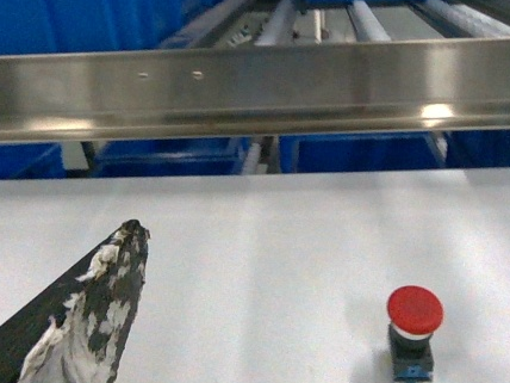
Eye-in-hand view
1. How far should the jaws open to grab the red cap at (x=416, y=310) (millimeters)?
approximately 37 mm
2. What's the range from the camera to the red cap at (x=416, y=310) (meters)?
approximately 0.327 m
